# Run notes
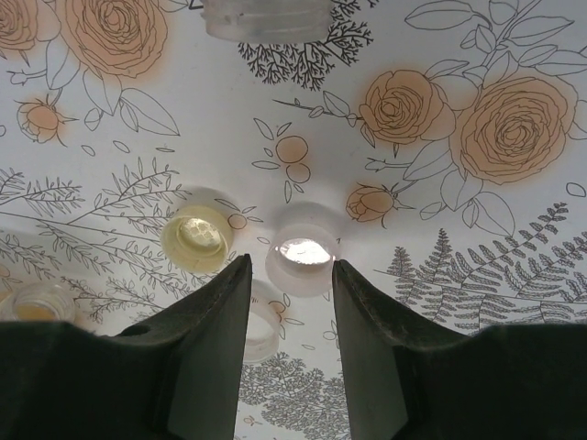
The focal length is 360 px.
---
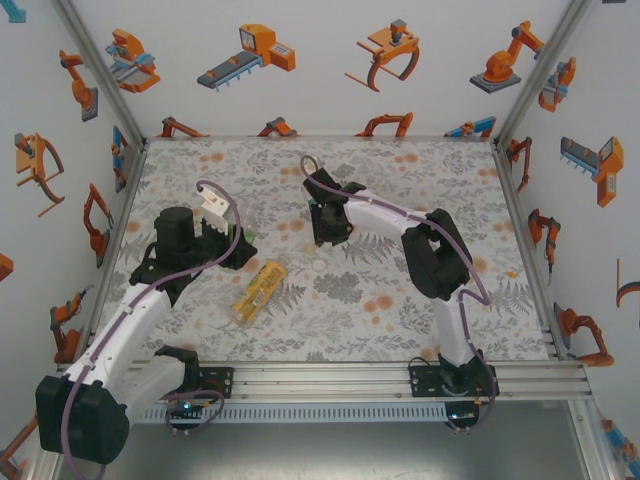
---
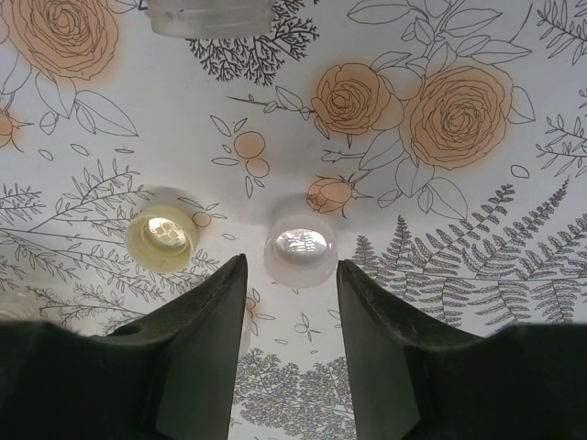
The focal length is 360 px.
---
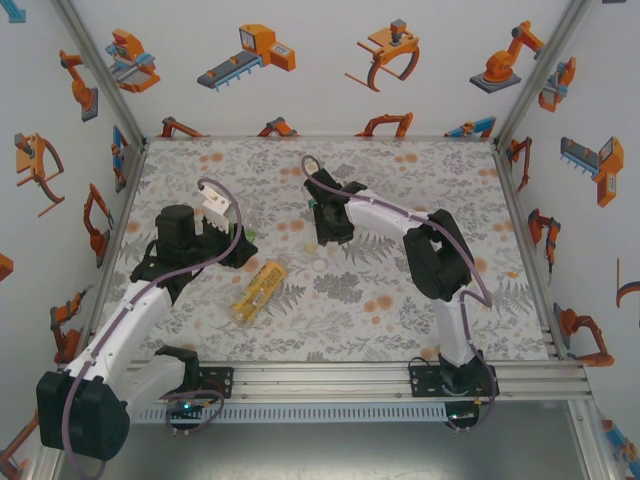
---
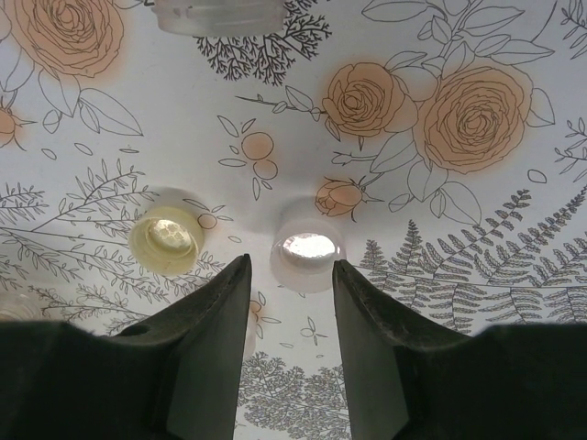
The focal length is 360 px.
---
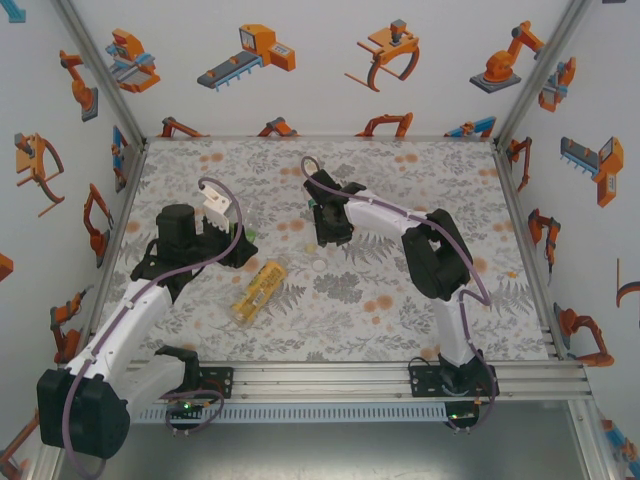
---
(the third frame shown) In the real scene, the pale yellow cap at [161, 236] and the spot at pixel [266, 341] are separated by 8.2 cm, point to point.
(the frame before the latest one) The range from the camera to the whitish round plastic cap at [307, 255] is 16.5 cm.
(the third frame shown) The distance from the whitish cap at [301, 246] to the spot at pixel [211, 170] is 5.3 cm.
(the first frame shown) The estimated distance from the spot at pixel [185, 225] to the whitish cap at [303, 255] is 5.5 cm.
